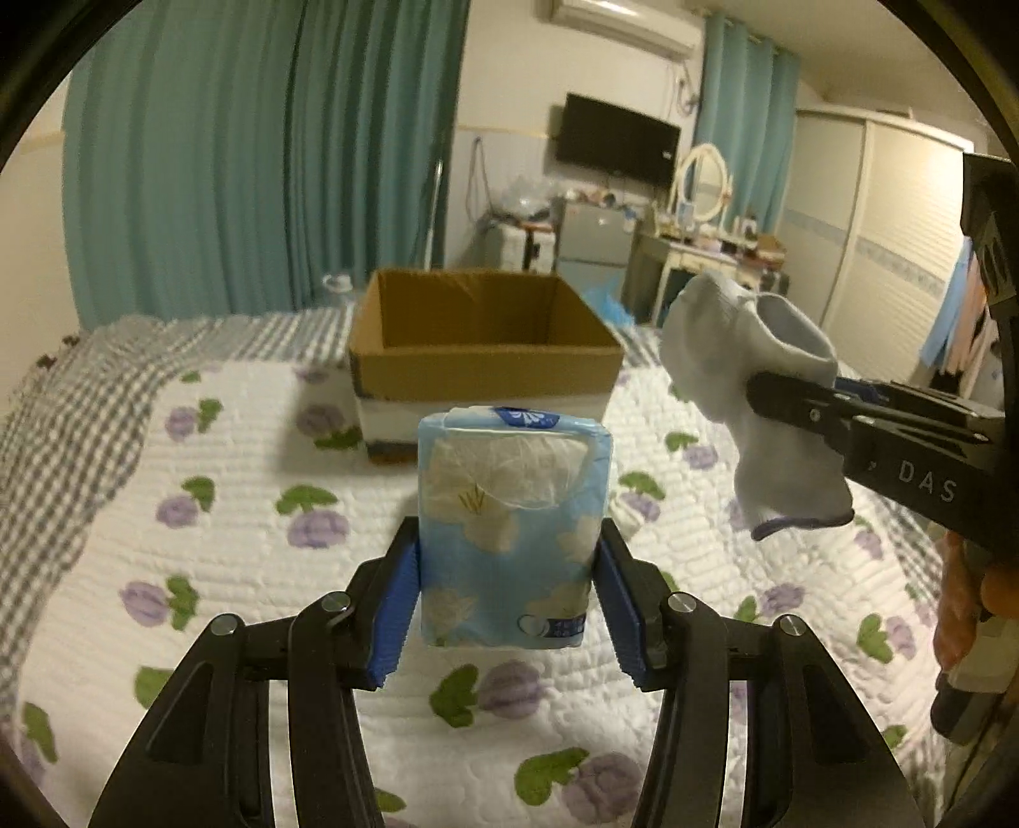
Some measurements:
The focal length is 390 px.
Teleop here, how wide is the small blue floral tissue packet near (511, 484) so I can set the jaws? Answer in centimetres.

roughly 4.8 centimetres

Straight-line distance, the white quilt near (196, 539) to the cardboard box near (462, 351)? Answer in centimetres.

About 26.4 centimetres apart.

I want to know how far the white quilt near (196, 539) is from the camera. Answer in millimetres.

About 235 millimetres from the camera.

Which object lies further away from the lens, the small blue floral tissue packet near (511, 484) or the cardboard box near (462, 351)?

Probably the cardboard box.

